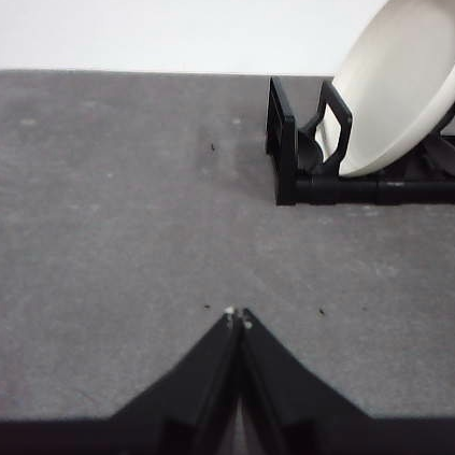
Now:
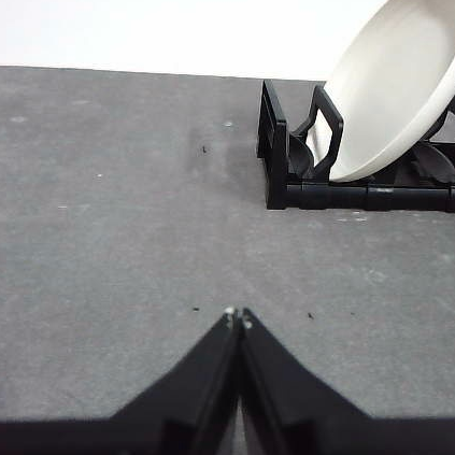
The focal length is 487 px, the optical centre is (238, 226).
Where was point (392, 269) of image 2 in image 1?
[403, 263]
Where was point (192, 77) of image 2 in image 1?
[199, 76]
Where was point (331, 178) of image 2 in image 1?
[341, 172]
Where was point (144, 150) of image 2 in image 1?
[153, 149]
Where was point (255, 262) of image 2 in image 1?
[265, 259]
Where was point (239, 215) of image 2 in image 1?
[248, 212]
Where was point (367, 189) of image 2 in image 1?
[377, 184]
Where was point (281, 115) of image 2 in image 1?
[289, 111]
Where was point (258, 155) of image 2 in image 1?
[267, 151]
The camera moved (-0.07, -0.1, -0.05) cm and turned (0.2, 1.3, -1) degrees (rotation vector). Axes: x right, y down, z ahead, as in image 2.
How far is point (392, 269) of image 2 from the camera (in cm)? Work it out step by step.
In image 1: (403, 263)
Lens distortion: small
Without the rotation = (403, 263) rotated by (-0.2, -1.3, 1) degrees = (390, 267)
Parallax in x = 390 - 392 = -2 px, too small to triangulate
Estimated depth: about 35.8 cm
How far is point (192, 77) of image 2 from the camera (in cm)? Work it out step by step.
In image 1: (199, 76)
Lens distortion: small
Without the rotation = (199, 76) rotated by (-0.2, -1.3, 1) degrees = (191, 77)
Parallax in x = 191 - 192 = -1 px, too small to triangulate
Estimated depth: about 73.4 cm
